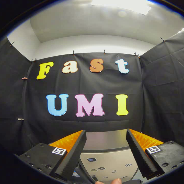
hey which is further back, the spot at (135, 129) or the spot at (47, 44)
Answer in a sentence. Between the spot at (135, 129) and the spot at (47, 44), the object deeper in the scene is the spot at (47, 44).
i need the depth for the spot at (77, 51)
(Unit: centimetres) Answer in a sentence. The z-distance from the camera to the spot at (77, 51) is 127.7 centimeters.
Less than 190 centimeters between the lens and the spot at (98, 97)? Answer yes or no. Yes.
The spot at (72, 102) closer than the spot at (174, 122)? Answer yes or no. No.
